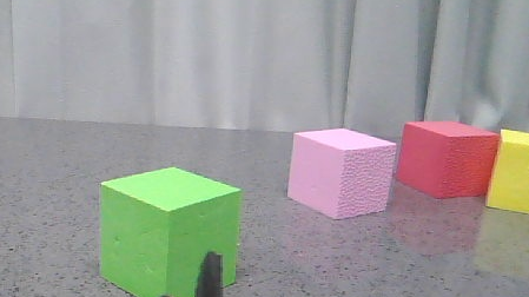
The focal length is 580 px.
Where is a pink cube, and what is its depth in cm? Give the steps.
Pixel: (341, 166)
Edge pixels: (291, 166), (390, 181)
Span in pixels = sqrt((390 - 291)^2 + (181 - 166)^2) = 100 px
Real span: about 8.5 cm
Depth = focal length * real span / span in pixels = 580 * 8.5 / 100 = 49.3 cm
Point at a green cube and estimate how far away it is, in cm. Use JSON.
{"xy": [167, 216], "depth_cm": 30.5}
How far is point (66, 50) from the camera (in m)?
0.763
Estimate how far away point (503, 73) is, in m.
0.779
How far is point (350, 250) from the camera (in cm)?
42.2
